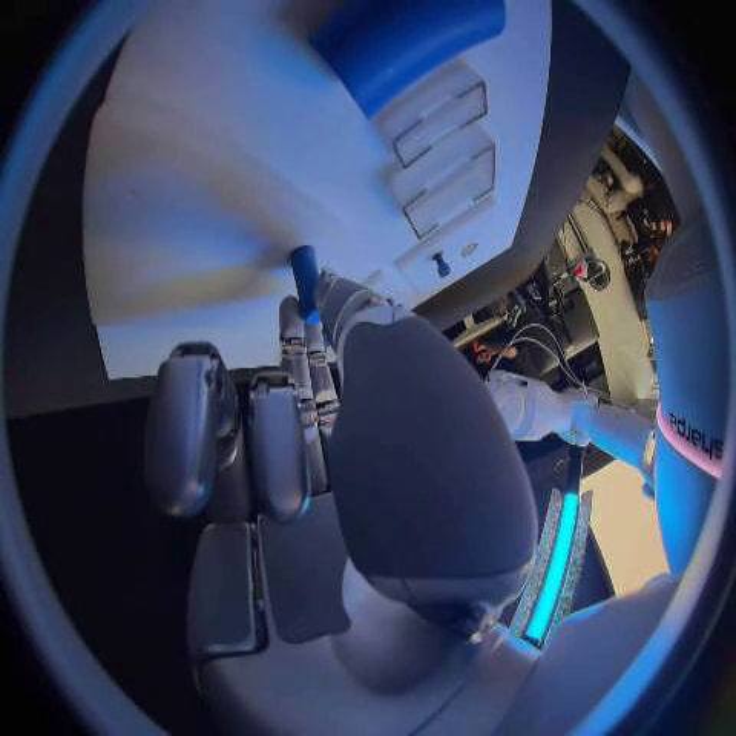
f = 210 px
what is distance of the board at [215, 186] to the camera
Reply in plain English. The photo places the board at [215, 186] at a depth of 68 mm.
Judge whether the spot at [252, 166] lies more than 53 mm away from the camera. Yes.
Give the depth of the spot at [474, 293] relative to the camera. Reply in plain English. The distance from the camera to the spot at [474, 293] comes out to 431 mm.
